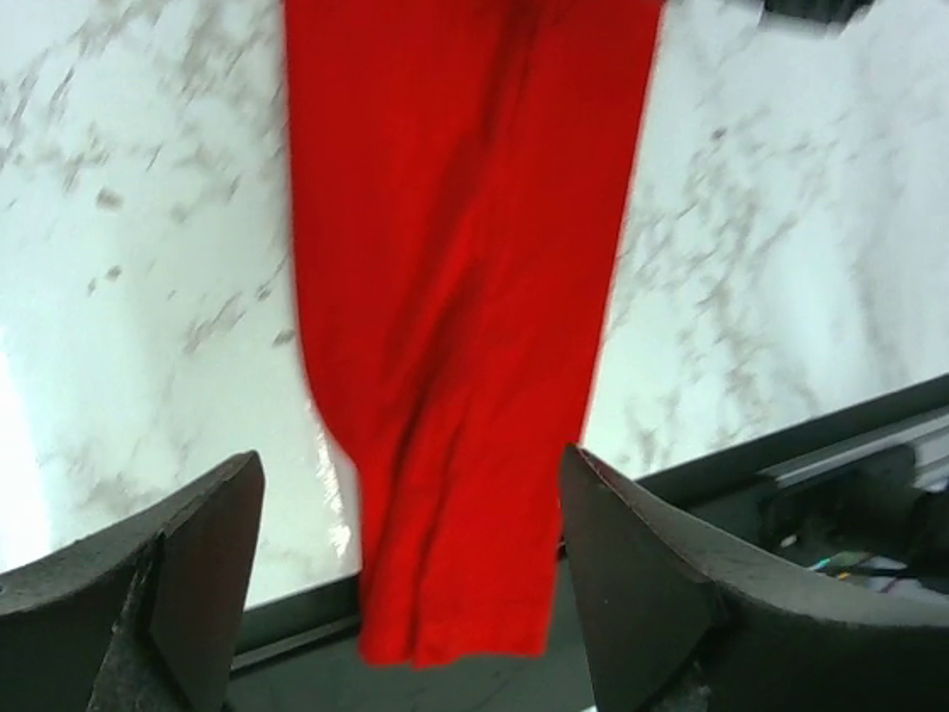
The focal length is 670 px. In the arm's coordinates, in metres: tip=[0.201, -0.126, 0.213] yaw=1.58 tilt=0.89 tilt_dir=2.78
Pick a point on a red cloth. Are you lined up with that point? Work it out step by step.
Red cloth: pixel (467, 102)
Where the gripper would land if lowered straight down: (245, 392)
Error right in the image ≈ 0.124 m
Error up in the image ≈ 0.159 m
Image right, in the arm's axes = (cos(yaw), sin(yaw)) = (cos(1.58), sin(1.58)) = (-0.009, 1.000)
Image up, in the arm's axes = (-sin(yaw), cos(yaw)) = (-1.000, -0.009)
Move = error right × image right + error up × image up = 0.124 × (-0.009, 1.000) + 0.159 × (-1.000, -0.009) = (-0.160, 0.123) m
Goal = tip + move = (0.201, -0.126) + (-0.160, 0.123) = (0.041, -0.003) m
Distance to move = √((-0.160)² + 0.123²) = 0.202 m
Lined up (within 0.02 m)? 0.202 ≥ 0.02, so no
